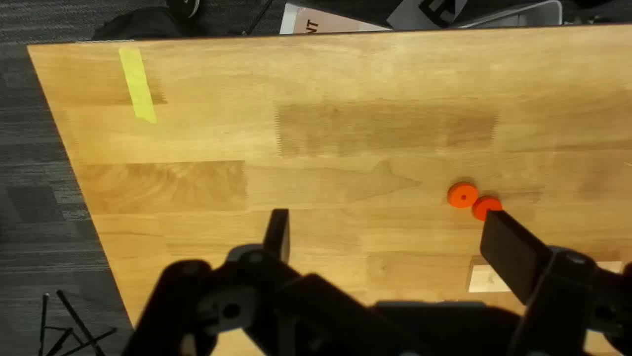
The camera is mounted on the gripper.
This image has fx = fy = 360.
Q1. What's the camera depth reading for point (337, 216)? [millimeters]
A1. Point (337, 216) sits about 511 millimetres away.

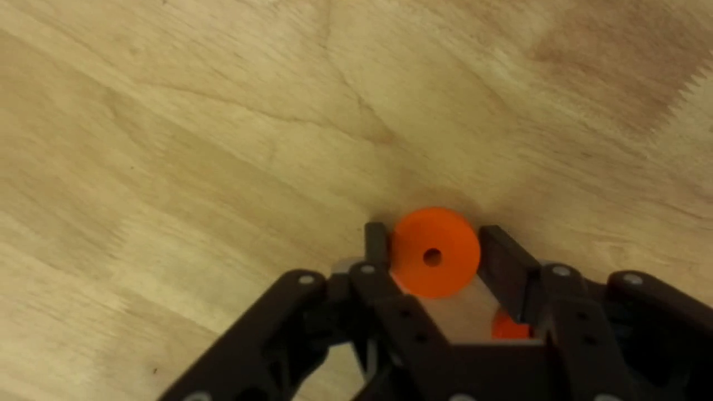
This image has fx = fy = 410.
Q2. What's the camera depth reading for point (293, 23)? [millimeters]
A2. Point (293, 23) sits about 150 millimetres away.

